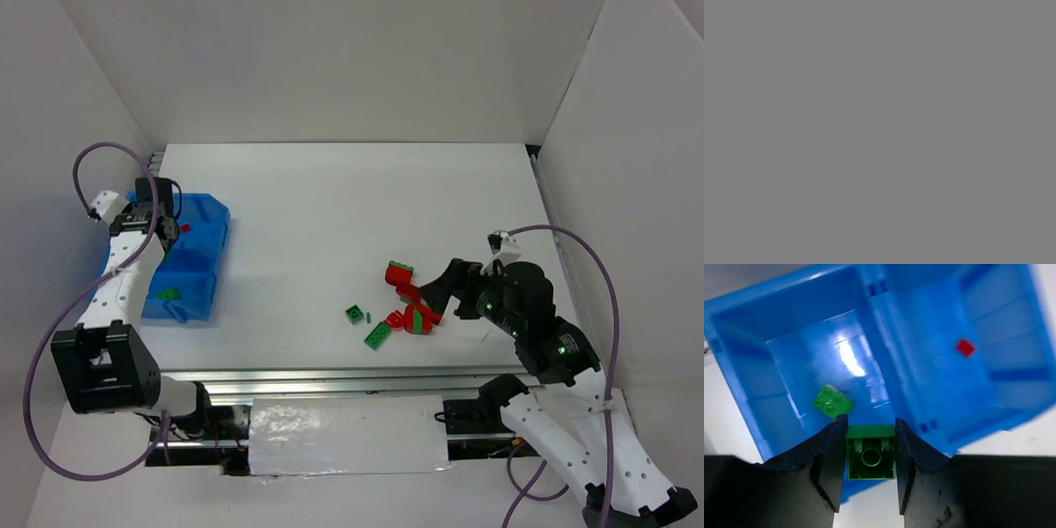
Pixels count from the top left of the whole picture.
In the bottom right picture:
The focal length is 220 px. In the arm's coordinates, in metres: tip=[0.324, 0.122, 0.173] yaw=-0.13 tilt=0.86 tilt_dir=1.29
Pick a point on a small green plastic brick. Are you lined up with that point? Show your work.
Small green plastic brick: pixel (870, 456)
Going straight down, the gripper lands at: (871, 422)
Offset right in the image ≈ -0.003 m
Offset up in the image ≈ -0.018 m
Image right, in the arm's axes = (cos(yaw), sin(yaw)) = (cos(-0.13), sin(-0.13)) = (0.992, -0.130)
Image up, in the arm's axes = (-sin(yaw), cos(yaw)) = (0.130, 0.992)
Move = offset right × image right + offset up × image up = -0.003 × (0.992, -0.130) + (-0.018) × (0.130, 0.992) = (-0.005, -0.017) m
Target = tip + move = (0.324, 0.122) + (-0.005, -0.017) = (0.319, 0.105) m
Length of the move = √((-0.005)² + (-0.017)²) = 0.018 m
Lined up (within 0.02 m)? 0.018 < 0.02, so yes
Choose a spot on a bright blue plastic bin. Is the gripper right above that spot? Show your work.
Bright blue plastic bin: pixel (737, 336)
Going straight down, the gripper lands at: (871, 422)
Offset right in the image ≈ -0.121 m
Offset up in the image ≈ 0.074 m
Image right, in the arm's axes = (cos(yaw), sin(yaw)) = (cos(-0.13), sin(-0.13)) = (0.992, -0.130)
Image up, in the arm's axes = (-sin(yaw), cos(yaw)) = (0.130, 0.992)
Move = offset right × image right + offset up × image up = -0.121 × (0.992, -0.130) + 0.074 × (0.130, 0.992) = (-0.110, 0.089) m
Target = tip + move = (0.324, 0.122) + (-0.110, 0.089) = (0.214, 0.211) m
Length of the move = √((-0.110)² + 0.089²) = 0.141 m
Lined up (within 0.02 m)? 0.141 ≥ 0.02, so no
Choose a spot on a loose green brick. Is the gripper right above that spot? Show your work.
Loose green brick: pixel (831, 402)
Going straight down, the gripper lands at: (871, 422)
Offset right in the image ≈ -0.034 m
Offset up in the image ≈ 0.007 m
Image right, in the arm's axes = (cos(yaw), sin(yaw)) = (cos(-0.13), sin(-0.13)) = (0.992, -0.130)
Image up, in the arm's axes = (-sin(yaw), cos(yaw)) = (0.130, 0.992)
Move = offset right × image right + offset up × image up = -0.034 × (0.992, -0.130) + 0.007 × (0.130, 0.992) = (-0.033, 0.011) m
Target = tip + move = (0.324, 0.122) + (-0.033, 0.011) = (0.291, 0.133) m
Length of the move = √((-0.033)² + 0.011²) = 0.035 m
Lined up (within 0.02 m)? 0.035 ≥ 0.02, so no
